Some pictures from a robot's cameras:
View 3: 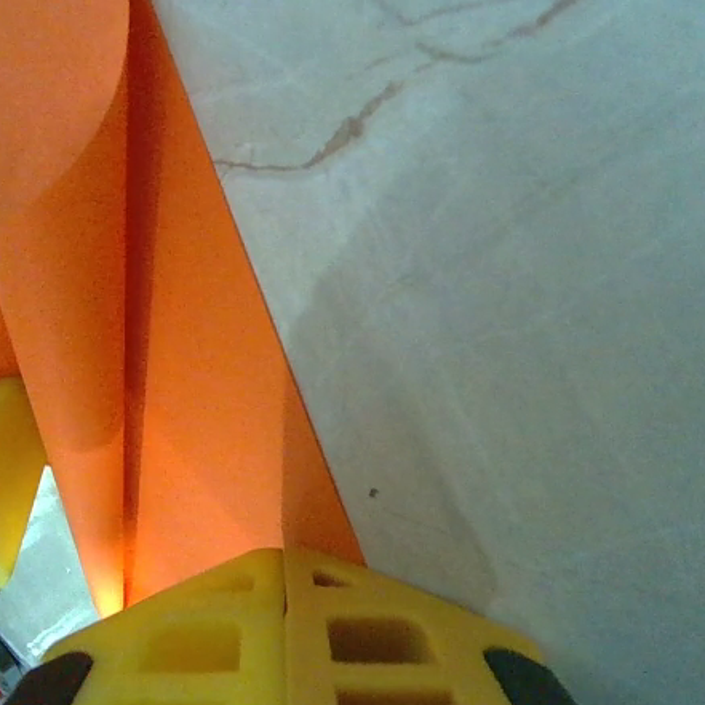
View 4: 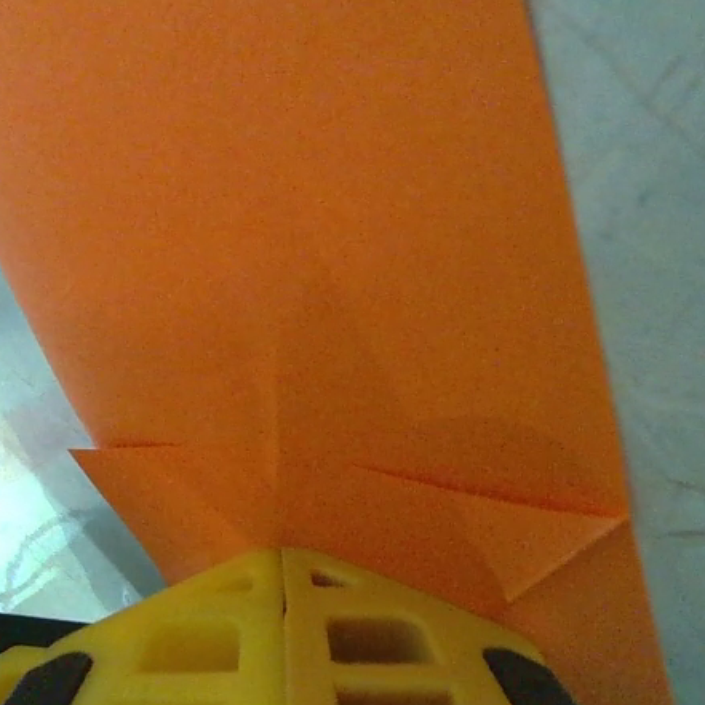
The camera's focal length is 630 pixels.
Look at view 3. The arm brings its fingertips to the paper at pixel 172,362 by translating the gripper 0.7 inches to the left, 1.2 inches up and 0.5 inches forward.
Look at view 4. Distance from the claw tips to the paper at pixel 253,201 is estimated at 2.2 inches.
